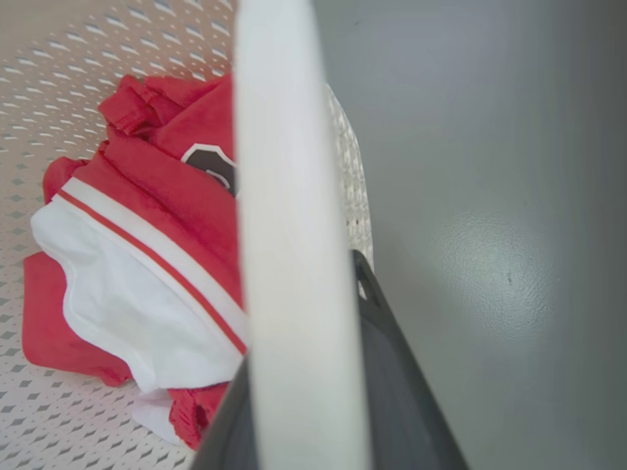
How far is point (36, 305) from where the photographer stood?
186mm

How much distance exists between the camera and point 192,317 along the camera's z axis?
12.9cm

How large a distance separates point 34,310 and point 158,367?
0.339ft

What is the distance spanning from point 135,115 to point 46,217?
2.56 inches

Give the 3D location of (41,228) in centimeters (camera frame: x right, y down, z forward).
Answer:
(-13.1, -0.3, 15.2)

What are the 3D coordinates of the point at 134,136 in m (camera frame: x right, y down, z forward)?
(-0.086, -0.047, 0.153)

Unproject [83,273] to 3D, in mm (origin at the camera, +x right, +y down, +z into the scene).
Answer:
(-111, 19, 153)

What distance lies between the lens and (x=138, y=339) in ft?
0.49

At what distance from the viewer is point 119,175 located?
5.75 inches

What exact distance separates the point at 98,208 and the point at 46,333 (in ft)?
0.34

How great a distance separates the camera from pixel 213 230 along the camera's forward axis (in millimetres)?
137

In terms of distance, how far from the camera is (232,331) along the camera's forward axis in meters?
0.13

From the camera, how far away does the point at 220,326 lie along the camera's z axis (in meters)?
0.13

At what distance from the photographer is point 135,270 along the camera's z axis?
5.32 inches

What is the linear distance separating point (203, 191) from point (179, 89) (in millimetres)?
60

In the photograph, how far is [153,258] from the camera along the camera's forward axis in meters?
0.13
